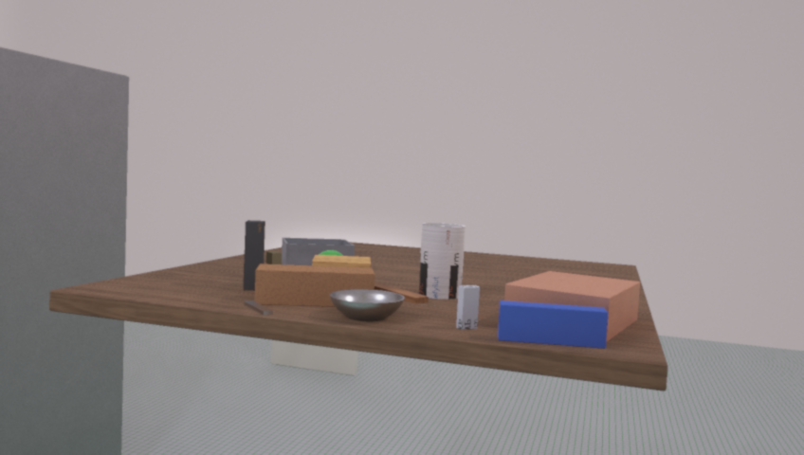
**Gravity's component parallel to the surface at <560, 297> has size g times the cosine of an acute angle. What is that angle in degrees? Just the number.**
1

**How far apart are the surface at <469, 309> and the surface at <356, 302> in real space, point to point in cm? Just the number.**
13.8

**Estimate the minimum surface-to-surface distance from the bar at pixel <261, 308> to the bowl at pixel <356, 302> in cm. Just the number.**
7.4

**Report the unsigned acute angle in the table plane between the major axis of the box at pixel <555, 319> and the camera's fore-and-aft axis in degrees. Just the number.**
84

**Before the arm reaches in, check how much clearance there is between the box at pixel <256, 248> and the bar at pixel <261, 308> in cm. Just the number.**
10.3

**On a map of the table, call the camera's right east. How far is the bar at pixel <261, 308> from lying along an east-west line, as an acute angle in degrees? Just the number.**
57

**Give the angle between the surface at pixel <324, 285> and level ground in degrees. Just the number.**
90

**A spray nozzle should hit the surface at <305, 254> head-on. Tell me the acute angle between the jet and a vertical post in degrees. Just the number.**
90

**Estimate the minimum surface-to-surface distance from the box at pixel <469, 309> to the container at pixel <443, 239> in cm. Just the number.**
18.6

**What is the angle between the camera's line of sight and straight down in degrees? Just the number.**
86

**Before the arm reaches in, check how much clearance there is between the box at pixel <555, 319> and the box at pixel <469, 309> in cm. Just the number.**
3.8

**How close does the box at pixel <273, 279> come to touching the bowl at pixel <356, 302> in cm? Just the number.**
1.6

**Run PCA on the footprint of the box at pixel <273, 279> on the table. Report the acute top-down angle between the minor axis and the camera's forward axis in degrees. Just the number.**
6

